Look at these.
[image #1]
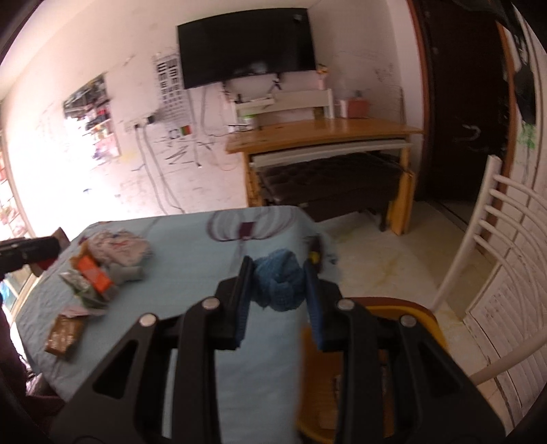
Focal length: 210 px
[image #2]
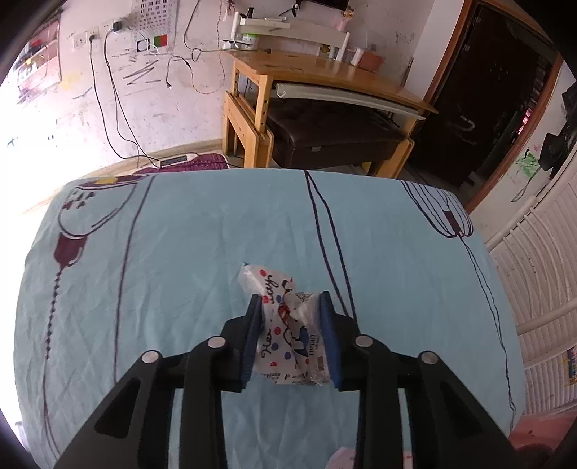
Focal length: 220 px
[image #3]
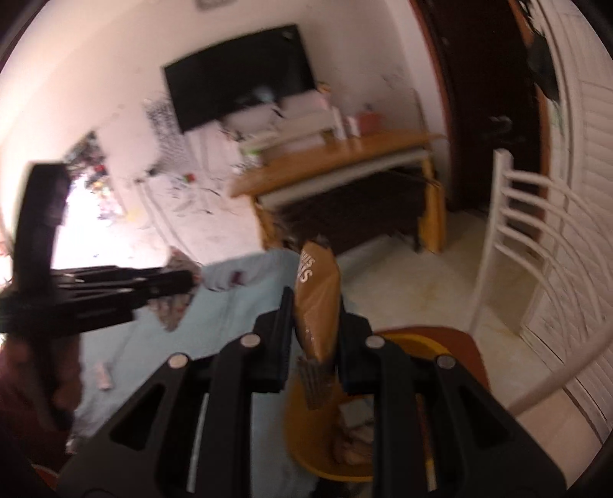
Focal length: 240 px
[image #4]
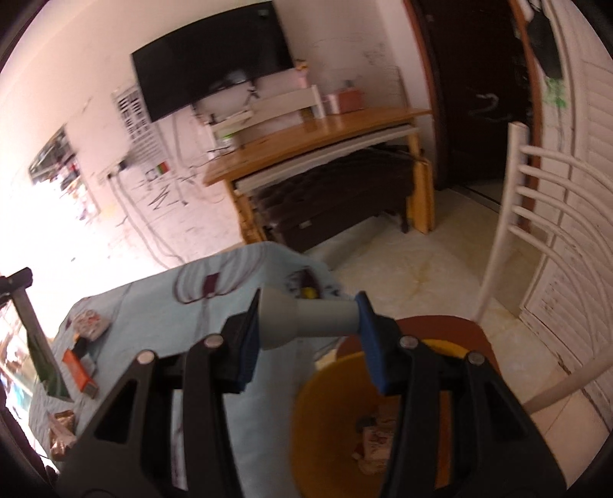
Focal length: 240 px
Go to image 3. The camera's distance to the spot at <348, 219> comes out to 1117 millimetres.
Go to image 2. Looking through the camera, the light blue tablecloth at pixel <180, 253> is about 146 millimetres away.
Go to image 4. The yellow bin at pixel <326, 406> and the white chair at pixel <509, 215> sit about 423 millimetres from each other.
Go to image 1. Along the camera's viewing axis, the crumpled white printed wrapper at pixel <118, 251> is 245 millimetres out.
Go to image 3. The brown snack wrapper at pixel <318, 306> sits 96 millimetres from the camera.
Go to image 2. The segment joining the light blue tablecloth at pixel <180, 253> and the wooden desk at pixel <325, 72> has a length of 914 millimetres.
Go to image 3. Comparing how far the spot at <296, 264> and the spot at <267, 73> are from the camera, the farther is the spot at <267, 73>.
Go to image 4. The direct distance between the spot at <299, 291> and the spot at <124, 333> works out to 285 millimetres.
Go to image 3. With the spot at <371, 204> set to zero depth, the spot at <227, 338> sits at -882 millimetres.
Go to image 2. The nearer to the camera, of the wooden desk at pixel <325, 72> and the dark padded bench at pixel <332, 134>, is the wooden desk.
